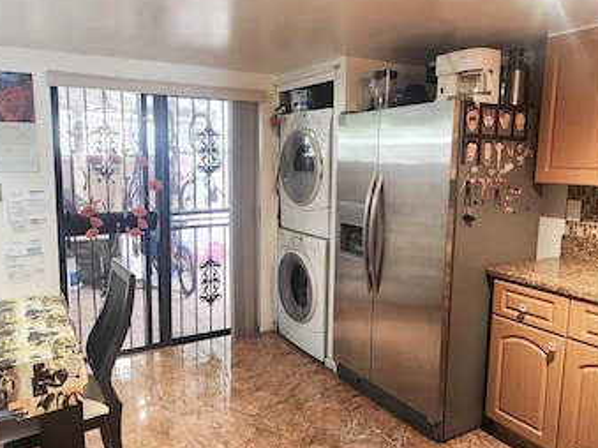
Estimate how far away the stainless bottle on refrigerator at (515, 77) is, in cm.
234.4
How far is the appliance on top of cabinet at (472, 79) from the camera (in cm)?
229.9
